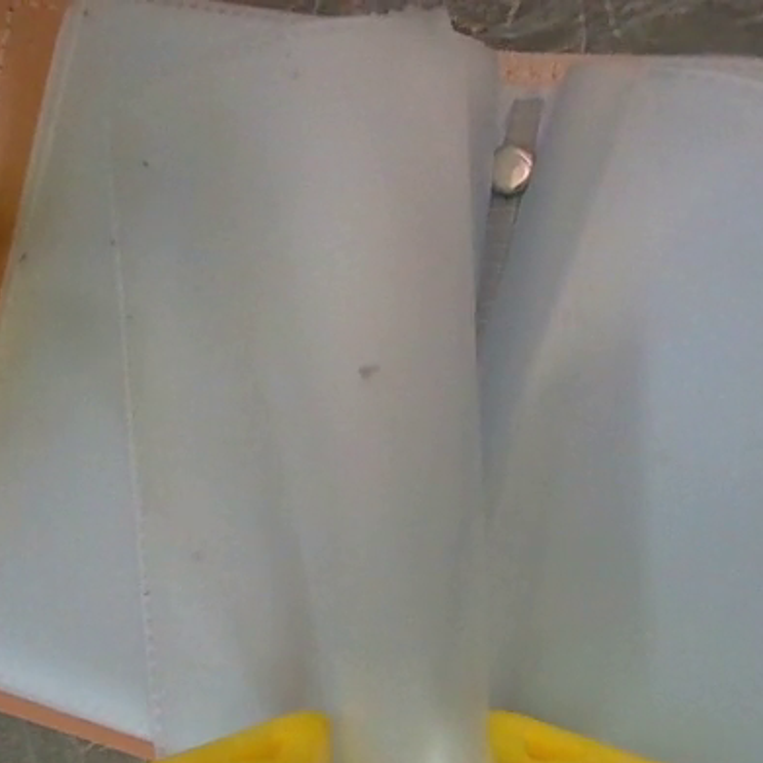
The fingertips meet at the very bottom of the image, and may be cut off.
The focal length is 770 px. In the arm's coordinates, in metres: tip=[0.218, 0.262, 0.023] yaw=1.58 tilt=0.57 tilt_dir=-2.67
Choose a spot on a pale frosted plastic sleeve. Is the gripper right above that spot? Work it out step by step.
Pale frosted plastic sleeve: pixel (293, 174)
Going straight down, the gripper lands at: (407, 748)
Gap right in the picture ≈ -0.010 m
Gap up in the picture ≈ 0.069 m
Picture right, in the arm's axes = (cos(yaw), sin(yaw)) = (cos(1.58), sin(1.58)) = (-0.009, 1.000)
Picture up, in the arm's axes = (-sin(yaw), cos(yaw)) = (-1.000, -0.009)
Move = gap right · picture right + gap up · picture up = -0.010 · (-0.009, 1.000) + 0.069 · (-1.000, -0.009) = (-0.069, -0.011) m
Target = tip + move = (0.218, 0.262) + (-0.069, -0.011) = (0.149, 0.251) m
Length of the move = √((-0.069)² + (-0.011)²) = 0.070 m
Lined up (within 0.02 m)? 0.070 ≥ 0.02, so no
